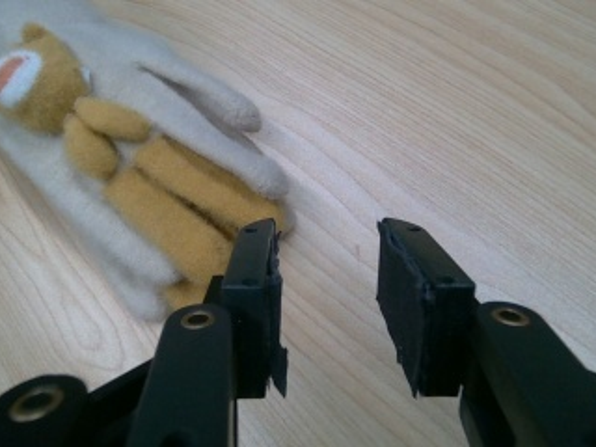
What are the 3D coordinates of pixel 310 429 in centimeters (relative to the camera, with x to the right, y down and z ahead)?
(0.4, 7.5, 14.8)

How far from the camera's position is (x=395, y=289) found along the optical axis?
0.286ft

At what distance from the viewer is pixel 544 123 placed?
0.20 metres

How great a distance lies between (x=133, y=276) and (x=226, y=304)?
11.1 cm

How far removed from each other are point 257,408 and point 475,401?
0.10 metres

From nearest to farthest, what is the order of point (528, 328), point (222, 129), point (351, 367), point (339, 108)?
1. point (528, 328)
2. point (351, 367)
3. point (222, 129)
4. point (339, 108)

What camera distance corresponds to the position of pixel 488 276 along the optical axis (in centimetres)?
16.7

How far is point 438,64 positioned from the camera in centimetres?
21.5

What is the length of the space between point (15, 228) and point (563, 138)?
26.5 centimetres

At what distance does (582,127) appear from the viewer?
0.19 m

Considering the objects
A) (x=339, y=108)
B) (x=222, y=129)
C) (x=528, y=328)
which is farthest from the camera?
(x=339, y=108)

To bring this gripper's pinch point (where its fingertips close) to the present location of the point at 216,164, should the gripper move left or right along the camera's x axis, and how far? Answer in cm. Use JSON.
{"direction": "left", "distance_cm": 4.1}

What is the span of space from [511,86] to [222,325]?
0.20m

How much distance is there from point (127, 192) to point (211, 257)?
4.5cm

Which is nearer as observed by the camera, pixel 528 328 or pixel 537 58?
pixel 528 328

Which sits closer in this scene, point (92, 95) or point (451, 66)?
point (92, 95)

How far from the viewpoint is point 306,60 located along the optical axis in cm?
22.3

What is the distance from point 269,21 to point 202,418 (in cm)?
23.8

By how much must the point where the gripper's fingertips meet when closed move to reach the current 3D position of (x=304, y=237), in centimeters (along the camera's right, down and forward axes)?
(-0.5, 0.0, 6.7)

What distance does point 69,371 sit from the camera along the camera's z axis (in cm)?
16.2

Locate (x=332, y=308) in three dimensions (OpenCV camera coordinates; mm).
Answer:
(14, 35, 166)

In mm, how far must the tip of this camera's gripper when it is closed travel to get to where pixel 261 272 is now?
38

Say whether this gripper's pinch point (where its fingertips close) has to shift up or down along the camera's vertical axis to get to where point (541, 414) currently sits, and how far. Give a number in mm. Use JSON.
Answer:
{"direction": "down", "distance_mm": 17}

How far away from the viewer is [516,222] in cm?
17.5

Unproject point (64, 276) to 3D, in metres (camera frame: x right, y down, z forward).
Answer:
(-0.105, 0.024, 0.180)

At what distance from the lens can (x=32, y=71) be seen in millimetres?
157
